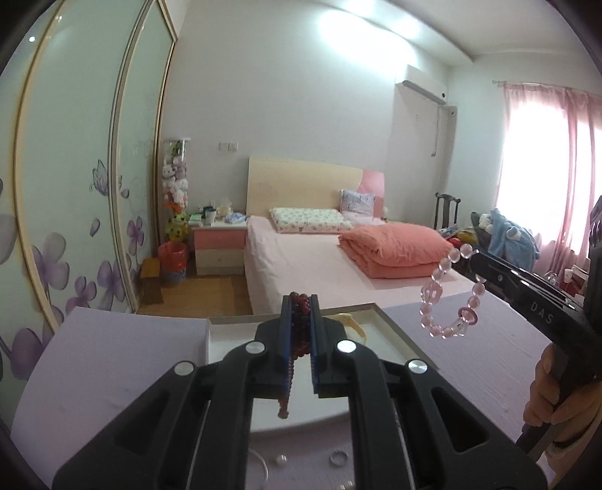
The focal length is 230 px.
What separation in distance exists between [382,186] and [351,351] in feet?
8.692

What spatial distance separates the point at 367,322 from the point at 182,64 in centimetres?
246.4

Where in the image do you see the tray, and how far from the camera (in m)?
[399, 336], 0.371 m

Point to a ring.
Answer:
(338, 458)

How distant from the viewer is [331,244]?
1723 millimetres

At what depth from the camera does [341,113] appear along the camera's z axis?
2102 mm

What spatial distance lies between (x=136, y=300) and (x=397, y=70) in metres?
3.571

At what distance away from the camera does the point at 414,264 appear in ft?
4.224

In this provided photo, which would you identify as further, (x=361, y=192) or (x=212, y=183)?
(x=361, y=192)

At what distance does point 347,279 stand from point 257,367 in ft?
4.076

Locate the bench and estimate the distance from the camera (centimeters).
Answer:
(124, 362), 24.7 centimeters

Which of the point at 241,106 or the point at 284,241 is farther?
the point at 241,106

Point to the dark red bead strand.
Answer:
(299, 339)

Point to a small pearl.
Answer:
[281, 459]

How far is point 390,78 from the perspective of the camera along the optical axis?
207.4 centimetres

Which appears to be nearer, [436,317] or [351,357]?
[351,357]

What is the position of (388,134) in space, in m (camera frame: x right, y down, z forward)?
(1.030, -1.299, 2.332)

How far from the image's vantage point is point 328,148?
2.209 m

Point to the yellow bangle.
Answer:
(354, 326)

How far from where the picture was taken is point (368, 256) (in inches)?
52.95

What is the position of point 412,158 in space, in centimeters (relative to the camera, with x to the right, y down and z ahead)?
(142.0, -110.7, 253.5)

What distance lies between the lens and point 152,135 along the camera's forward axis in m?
1.539

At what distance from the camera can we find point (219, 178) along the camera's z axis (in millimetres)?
2006
